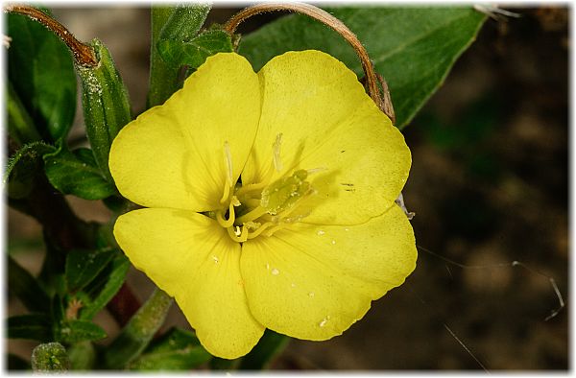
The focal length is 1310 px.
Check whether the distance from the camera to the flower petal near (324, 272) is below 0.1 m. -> no
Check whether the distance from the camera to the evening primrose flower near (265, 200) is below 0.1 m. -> no
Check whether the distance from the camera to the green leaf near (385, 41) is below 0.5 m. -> yes
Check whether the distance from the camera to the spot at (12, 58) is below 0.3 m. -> yes
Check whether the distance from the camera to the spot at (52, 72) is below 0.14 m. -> no
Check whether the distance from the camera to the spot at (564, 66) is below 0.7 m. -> yes
